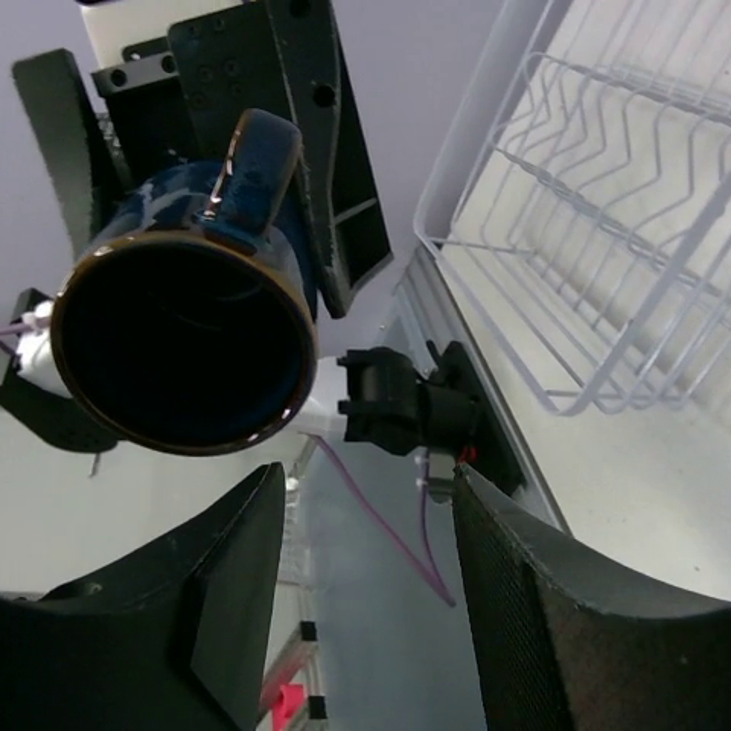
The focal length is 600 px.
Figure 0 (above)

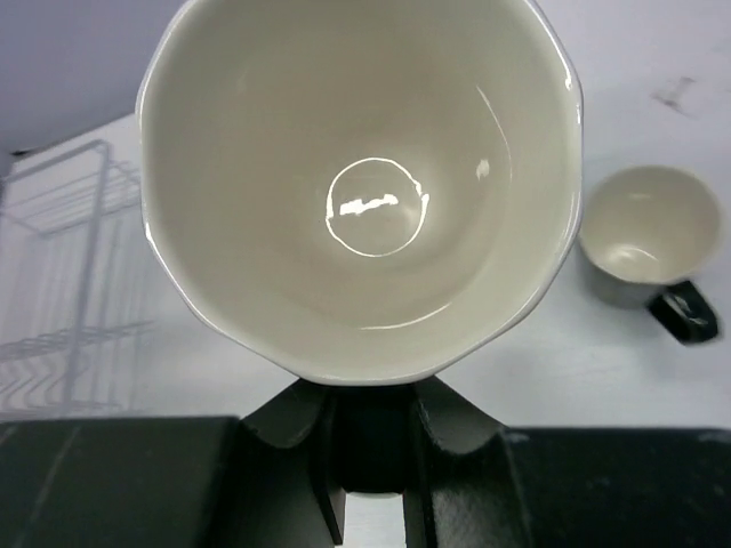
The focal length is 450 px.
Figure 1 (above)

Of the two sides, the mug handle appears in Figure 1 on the right.
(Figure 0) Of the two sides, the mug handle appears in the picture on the left.
